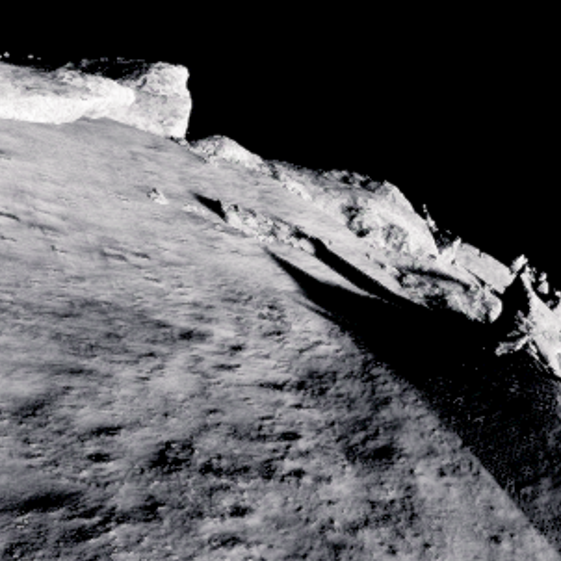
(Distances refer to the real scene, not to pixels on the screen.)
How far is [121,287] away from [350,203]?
28.3m

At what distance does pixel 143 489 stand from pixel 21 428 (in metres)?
2.05

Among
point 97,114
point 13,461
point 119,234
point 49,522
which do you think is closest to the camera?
point 49,522

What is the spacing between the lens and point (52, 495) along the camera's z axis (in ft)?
29.0

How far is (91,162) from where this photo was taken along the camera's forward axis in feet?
89.5

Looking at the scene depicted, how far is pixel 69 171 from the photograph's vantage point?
24.8 meters

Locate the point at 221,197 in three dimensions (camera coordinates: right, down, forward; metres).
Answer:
(-2.90, -4.63, 32.71)

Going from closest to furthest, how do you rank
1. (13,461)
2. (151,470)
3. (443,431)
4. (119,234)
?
(13,461)
(151,470)
(443,431)
(119,234)

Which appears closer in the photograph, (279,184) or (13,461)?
(13,461)

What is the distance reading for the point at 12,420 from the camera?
10.2 metres

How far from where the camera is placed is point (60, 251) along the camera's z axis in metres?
18.1

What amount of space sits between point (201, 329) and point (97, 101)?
20430mm

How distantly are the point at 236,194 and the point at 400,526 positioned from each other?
83.6 ft

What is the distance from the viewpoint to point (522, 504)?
46.6 ft

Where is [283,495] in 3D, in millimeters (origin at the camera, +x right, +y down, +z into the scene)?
(190, 3560, 11185)

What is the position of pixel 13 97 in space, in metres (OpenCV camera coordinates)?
(-11.73, -8.51, 28.55)

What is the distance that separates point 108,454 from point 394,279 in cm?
2780

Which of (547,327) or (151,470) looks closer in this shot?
(151,470)

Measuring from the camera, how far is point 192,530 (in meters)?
9.17

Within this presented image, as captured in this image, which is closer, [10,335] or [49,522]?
[49,522]

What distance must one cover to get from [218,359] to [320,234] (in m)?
21.2

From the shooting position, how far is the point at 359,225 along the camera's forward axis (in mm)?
41972

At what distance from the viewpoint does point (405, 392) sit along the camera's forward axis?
1862 cm
